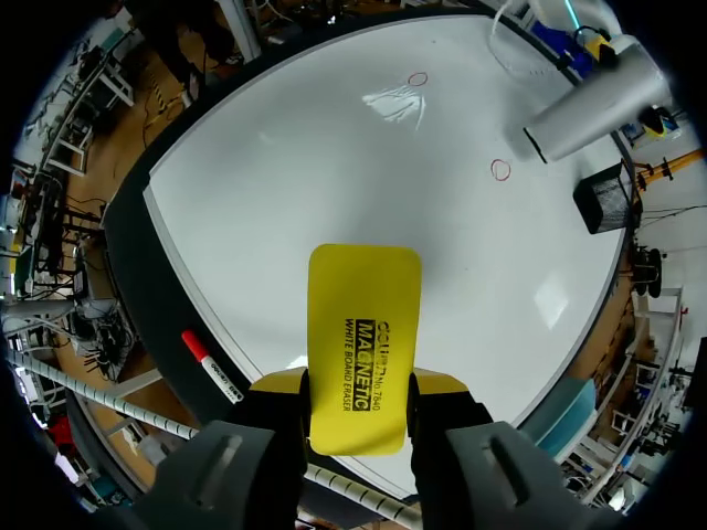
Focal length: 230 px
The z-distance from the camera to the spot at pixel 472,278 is 21 centimetres.
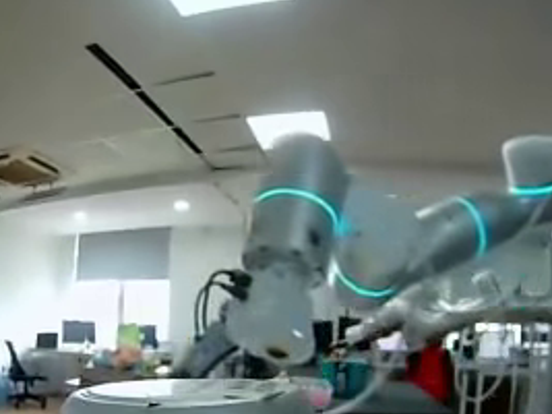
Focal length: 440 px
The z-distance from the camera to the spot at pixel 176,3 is 199 centimetres.
